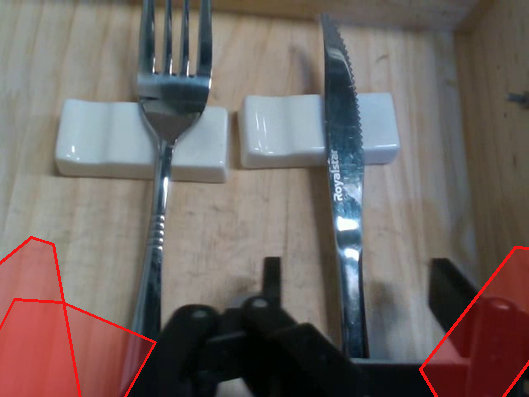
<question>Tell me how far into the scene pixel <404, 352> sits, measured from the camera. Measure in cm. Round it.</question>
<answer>About 22 centimetres</answer>
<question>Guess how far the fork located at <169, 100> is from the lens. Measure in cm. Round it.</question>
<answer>About 22 centimetres</answer>
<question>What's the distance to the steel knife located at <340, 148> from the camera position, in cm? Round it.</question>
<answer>About 23 centimetres</answer>
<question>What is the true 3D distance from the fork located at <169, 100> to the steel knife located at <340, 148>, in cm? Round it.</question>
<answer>About 8 centimetres</answer>
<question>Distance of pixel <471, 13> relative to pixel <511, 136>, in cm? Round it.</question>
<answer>About 8 centimetres</answer>
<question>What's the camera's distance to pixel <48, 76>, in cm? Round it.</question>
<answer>About 25 centimetres</answer>
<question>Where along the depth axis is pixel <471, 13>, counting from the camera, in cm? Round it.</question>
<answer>About 26 centimetres</answer>
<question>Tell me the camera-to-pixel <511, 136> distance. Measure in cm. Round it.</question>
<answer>About 23 centimetres</answer>
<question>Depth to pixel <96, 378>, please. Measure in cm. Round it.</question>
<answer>About 20 centimetres</answer>
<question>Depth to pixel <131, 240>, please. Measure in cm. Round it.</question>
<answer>About 23 centimetres</answer>
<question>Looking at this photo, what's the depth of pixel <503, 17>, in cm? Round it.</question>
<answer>About 24 centimetres</answer>
